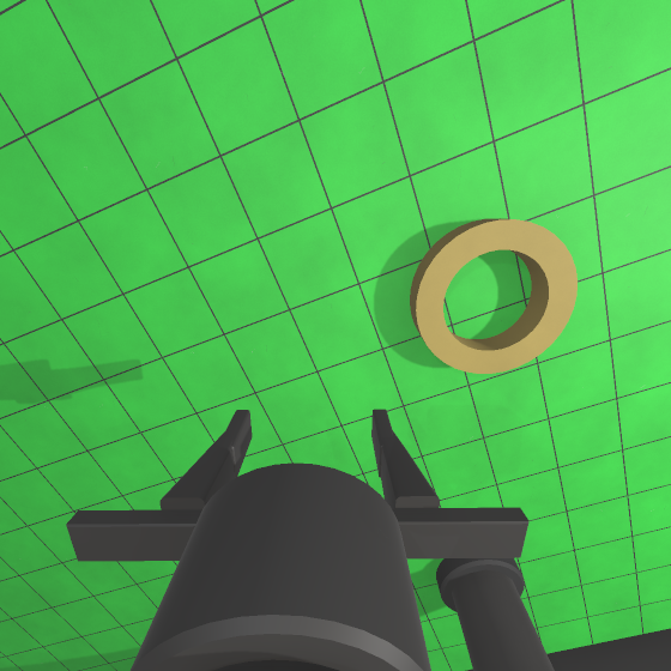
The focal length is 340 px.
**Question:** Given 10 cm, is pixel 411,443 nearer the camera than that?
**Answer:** nope

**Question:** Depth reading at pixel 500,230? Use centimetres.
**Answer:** 23.2 cm

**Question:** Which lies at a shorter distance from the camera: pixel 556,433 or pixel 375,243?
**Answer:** pixel 375,243

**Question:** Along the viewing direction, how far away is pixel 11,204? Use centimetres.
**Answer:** 25.1 cm

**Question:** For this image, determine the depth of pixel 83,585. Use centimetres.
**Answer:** 39.7 cm

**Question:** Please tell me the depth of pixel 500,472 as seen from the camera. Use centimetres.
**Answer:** 33.4 cm

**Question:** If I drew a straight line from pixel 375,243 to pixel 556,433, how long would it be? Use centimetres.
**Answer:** 24.5 cm

